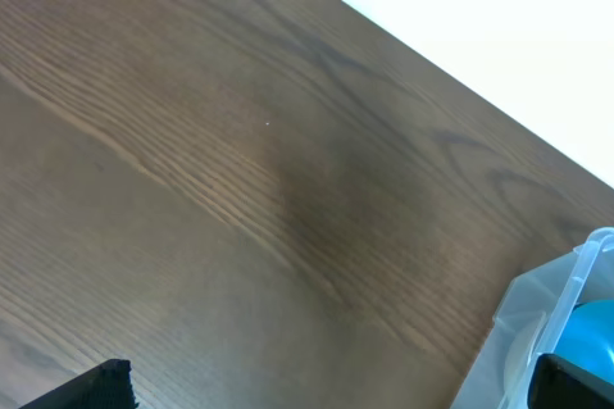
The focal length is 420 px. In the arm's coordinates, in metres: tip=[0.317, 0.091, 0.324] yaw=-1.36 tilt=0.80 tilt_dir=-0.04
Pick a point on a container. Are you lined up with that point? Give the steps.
Container: pixel (609, 269)
Spot straight below the gripper: (234, 366)
Gap right in the image ≈ 0.349 m
Gap up in the image ≈ 0.092 m
Image right, in the arm's axes = (cos(yaw), sin(yaw)) = (cos(-1.36), sin(-1.36)) = (0.209, -0.978)
Image up, in the arm's axes = (-sin(yaw), cos(yaw)) = (0.978, 0.209)
Move = gap right · image right + gap up · image up = 0.349 · (0.209, -0.978) + 0.092 · (0.978, 0.209) = (0.163, -0.322) m
Target = tip + move = (0.317, 0.091) + (0.163, -0.322) = (0.480, -0.231) m
Length of the move = √(0.163² + (-0.322)²) = 0.361 m
Lined up (within 0.02 m)? 0.361 ≥ 0.02, so no
